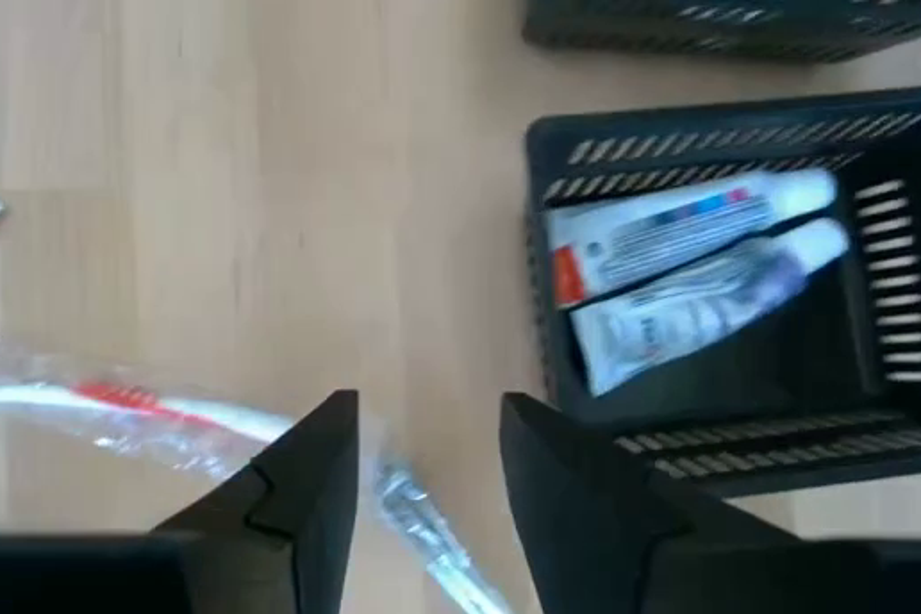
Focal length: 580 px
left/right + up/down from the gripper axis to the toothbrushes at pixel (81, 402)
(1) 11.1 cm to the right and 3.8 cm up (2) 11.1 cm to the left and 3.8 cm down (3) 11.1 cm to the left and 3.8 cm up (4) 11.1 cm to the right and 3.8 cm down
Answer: (2)
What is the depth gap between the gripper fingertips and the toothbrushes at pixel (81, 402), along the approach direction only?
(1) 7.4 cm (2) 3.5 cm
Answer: (1)
